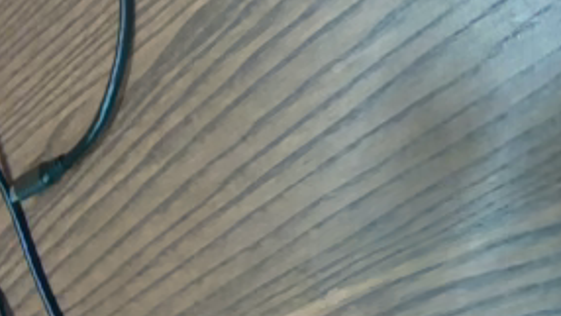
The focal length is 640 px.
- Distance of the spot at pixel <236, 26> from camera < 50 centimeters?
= yes
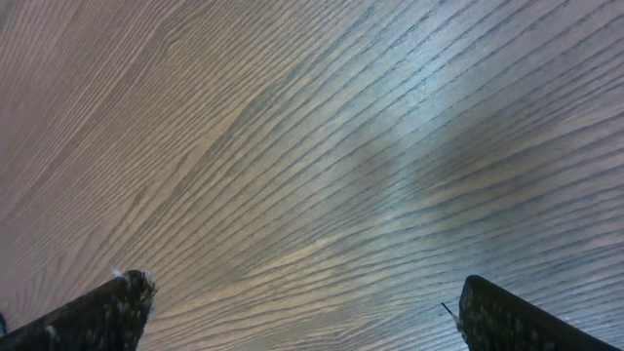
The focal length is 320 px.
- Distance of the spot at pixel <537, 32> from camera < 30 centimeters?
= yes
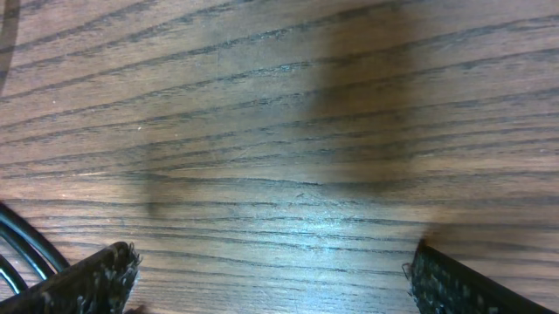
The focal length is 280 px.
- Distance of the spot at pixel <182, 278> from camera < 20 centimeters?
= yes
